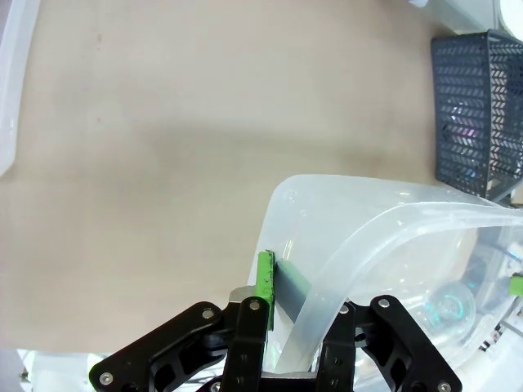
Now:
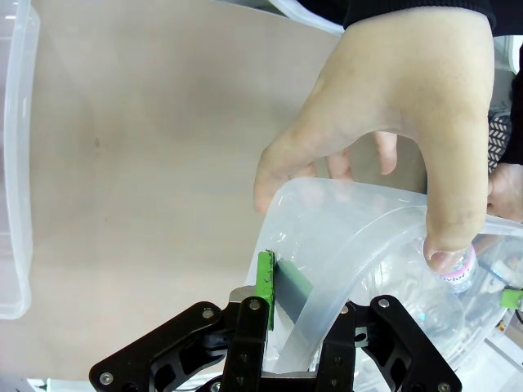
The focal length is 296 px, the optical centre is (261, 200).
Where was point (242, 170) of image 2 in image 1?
[245, 70]
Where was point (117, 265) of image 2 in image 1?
[106, 177]
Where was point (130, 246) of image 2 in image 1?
[122, 153]
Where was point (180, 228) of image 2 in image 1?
[178, 131]
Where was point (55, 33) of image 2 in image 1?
out of view
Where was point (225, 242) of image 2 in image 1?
[228, 152]
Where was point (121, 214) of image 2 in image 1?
[115, 113]
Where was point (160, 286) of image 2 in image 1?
[154, 208]
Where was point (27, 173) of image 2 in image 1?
[24, 72]
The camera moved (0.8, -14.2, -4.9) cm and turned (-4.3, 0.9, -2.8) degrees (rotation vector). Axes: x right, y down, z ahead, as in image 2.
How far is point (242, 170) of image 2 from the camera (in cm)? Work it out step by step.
Match in image 1: (245, 70)
Lens distortion: too large to triangulate
Estimated depth: about 36.3 cm
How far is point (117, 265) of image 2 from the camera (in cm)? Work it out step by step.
Match in image 1: (106, 177)
Lens distortion: too large to triangulate
Estimated depth: about 34.9 cm
